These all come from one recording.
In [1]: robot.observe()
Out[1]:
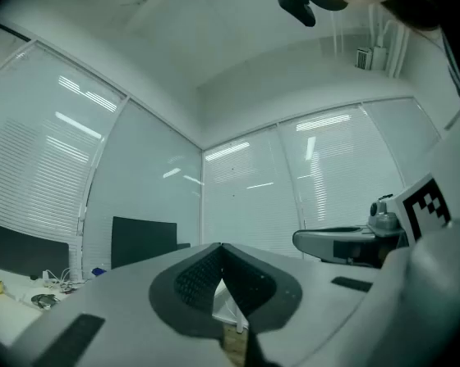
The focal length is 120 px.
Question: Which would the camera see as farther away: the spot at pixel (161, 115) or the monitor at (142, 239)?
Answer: spot at pixel (161, 115)

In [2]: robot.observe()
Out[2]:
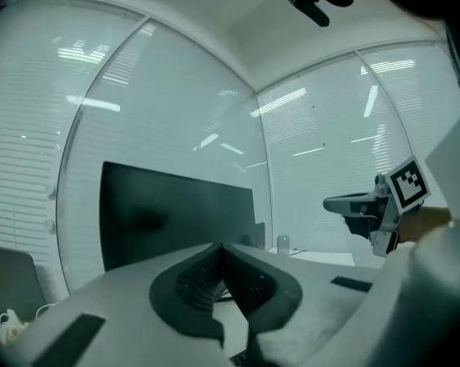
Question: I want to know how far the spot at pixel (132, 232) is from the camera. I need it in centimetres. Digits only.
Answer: 16

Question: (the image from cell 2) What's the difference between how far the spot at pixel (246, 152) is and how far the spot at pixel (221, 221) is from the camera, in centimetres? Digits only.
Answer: 50

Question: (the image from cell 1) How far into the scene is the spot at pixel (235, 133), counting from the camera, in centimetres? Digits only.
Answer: 174

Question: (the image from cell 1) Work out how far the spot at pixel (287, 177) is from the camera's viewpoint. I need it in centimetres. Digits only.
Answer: 127

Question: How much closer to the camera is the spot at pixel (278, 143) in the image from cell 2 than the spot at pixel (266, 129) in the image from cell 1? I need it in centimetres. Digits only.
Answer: 46

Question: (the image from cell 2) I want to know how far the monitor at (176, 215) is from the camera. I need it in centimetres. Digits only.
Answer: 24

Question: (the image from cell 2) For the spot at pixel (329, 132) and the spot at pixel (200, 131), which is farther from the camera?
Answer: spot at pixel (329, 132)

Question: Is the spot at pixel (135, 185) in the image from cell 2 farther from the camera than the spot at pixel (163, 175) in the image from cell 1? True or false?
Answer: false

